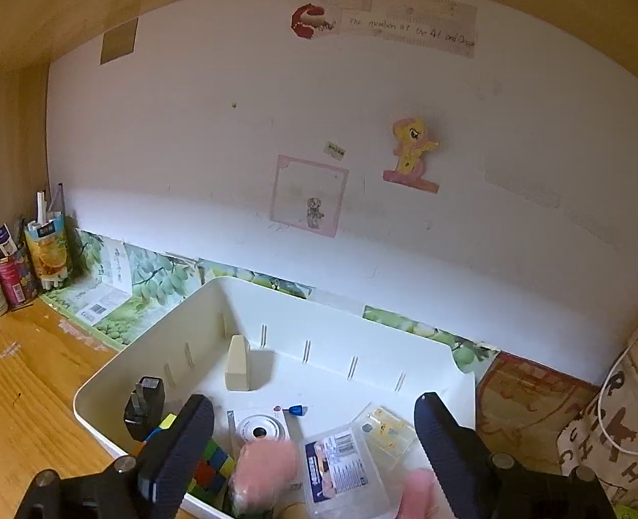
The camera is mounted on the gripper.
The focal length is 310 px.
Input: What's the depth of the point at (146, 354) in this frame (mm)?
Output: About 265 millimeters.
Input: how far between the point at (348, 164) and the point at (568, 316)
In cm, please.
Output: About 27.3 centimeters.
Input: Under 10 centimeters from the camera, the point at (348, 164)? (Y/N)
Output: N.
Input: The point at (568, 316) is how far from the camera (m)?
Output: About 0.250 meters.
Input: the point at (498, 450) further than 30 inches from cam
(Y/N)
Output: N.
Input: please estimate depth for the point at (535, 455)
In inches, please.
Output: About 10.3 inches.
